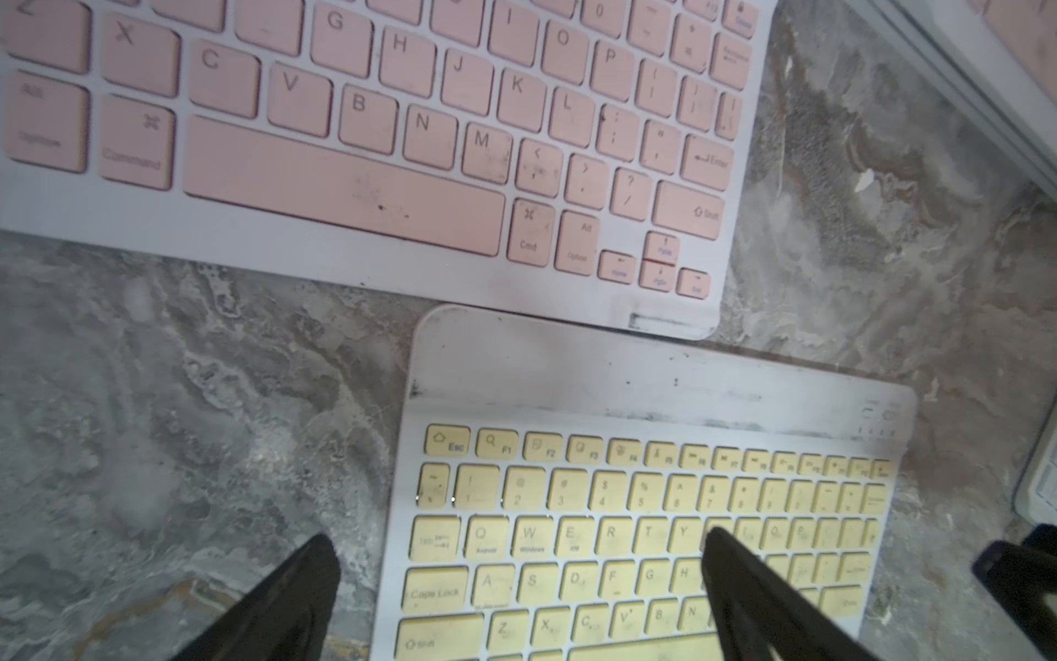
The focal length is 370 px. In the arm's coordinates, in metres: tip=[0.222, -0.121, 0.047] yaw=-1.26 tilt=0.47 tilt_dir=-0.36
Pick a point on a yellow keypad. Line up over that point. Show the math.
Yellow keypad: pixel (625, 448)
Going straight down, the gripper lands at: (492, 488)
Error right in the image ≈ 0.051 m
Error up in the image ≈ 0.008 m
Image right, in the arm's axes = (cos(yaw), sin(yaw)) = (cos(-1.26), sin(-1.26)) = (0.306, -0.952)
Image up, in the arm's axes = (-sin(yaw), cos(yaw)) = (0.952, 0.306)
Move = error right × image right + error up × image up = 0.051 × (0.306, -0.952) + 0.008 × (0.952, 0.306) = (0.023, -0.046) m
New position = tip + move = (0.222, -0.121) + (0.023, -0.046) = (0.245, -0.167) m
Distance to move = √(0.023² + (-0.046)²) = 0.051 m
Lined up already (within 0.02 m)? 0.051 ≥ 0.02, so no
